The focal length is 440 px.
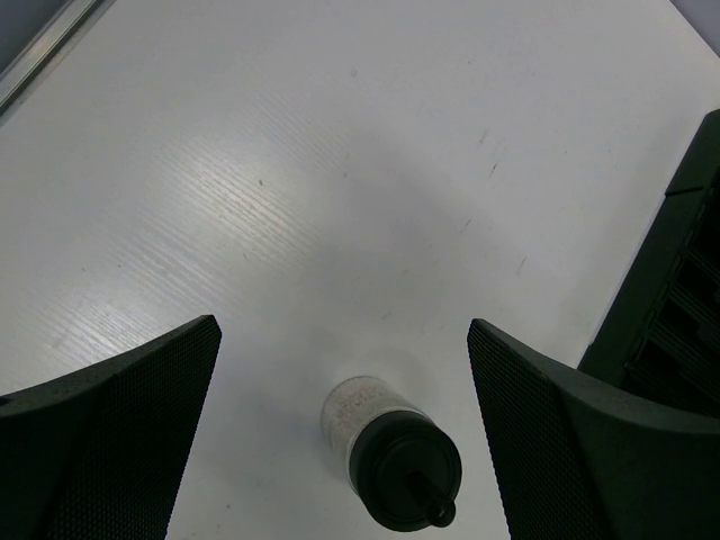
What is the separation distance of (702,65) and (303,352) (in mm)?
481

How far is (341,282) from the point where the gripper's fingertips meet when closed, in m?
0.193

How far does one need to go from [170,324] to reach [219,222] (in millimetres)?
81

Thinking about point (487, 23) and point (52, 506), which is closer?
point (52, 506)

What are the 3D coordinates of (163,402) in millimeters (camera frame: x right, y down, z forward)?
(-49, 32, 110)

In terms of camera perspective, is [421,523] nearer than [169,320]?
Yes

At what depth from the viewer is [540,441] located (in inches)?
3.53

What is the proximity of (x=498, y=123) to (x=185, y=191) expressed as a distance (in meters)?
0.262

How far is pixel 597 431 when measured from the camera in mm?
68

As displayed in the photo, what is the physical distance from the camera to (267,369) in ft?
1.076

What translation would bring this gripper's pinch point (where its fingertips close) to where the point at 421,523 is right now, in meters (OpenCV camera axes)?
(0.041, 0.120, 0.091)

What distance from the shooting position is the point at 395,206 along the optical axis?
0.352 m

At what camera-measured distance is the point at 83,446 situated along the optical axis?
0.079m

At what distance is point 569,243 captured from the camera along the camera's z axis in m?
0.396

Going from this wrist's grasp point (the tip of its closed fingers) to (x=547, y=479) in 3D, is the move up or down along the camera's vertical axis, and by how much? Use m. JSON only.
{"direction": "down", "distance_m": 0.023}

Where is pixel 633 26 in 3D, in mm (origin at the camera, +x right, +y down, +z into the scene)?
(262, -234, 413)

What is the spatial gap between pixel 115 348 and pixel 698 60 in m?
0.587

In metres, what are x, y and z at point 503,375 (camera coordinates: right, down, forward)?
(0.037, 0.026, 0.113)

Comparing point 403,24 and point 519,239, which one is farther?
point 519,239

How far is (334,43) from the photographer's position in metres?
0.339

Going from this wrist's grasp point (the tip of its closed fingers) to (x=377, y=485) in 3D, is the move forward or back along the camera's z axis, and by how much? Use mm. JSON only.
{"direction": "forward", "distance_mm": 87}

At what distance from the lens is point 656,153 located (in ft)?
1.384

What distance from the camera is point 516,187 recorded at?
1.250 feet

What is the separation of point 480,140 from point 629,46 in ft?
0.618

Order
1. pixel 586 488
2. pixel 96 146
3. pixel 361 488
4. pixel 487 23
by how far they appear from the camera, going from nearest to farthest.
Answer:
pixel 586 488, pixel 361 488, pixel 96 146, pixel 487 23

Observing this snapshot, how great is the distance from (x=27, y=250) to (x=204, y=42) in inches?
7.38

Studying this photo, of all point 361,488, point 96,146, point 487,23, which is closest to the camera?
point 361,488
